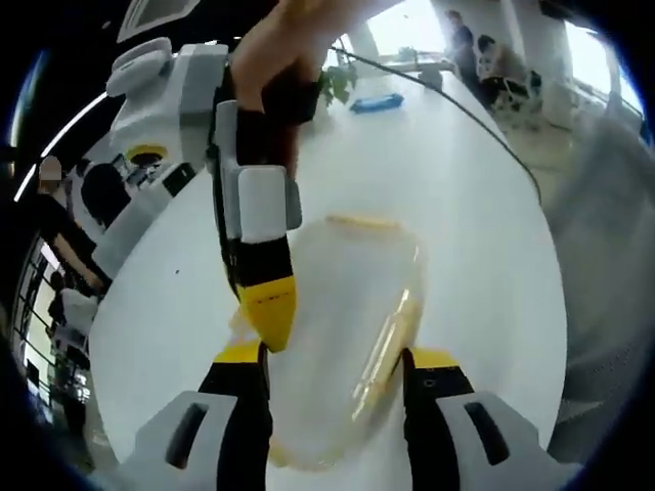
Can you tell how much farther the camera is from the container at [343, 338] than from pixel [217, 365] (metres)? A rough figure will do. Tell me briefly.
0.11 m more distance.
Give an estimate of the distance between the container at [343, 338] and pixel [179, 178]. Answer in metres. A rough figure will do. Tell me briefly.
I get 3.44 m.
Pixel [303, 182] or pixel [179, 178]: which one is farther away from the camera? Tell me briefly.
That would be pixel [179, 178].
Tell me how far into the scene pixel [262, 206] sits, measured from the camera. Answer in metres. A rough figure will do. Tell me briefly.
Close to 0.10 m.
